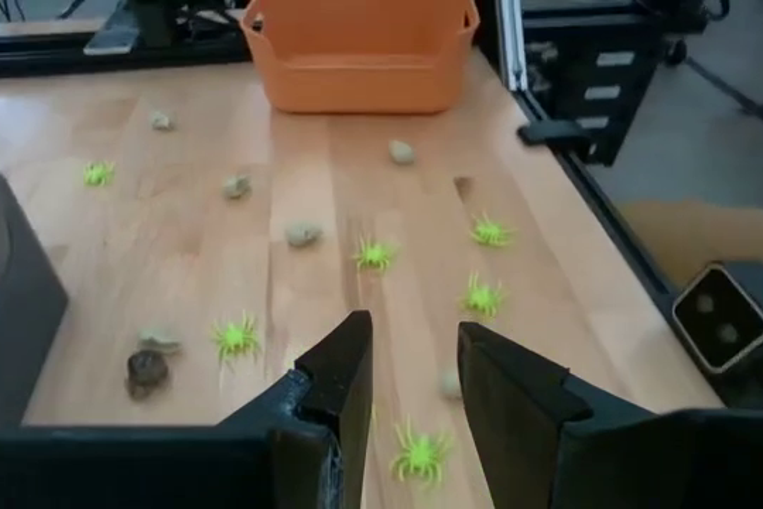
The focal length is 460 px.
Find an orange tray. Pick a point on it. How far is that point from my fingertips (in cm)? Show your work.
Where the fingertips would meet: pixel (412, 339), depth ~ 11.0 cm
Orange tray: pixel (324, 48), depth ~ 50.6 cm
Ahead = object depth - fingertip depth = 50.6 - 11.0 = 39.6 cm
Right of the fingertips ~ -6.0 cm
Down from the fingertips ~ -25.2 cm
Straight-line distance = sqrt(ahead**2 + right**2 + down**2) = sqrt(39.6**2 + (-6.0)**2 + (-25.2)**2) = 47.3 cm
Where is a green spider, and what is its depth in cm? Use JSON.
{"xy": [420, 458], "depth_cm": 21.0}
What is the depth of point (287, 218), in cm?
33.4
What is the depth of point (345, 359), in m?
0.079
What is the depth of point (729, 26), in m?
2.831
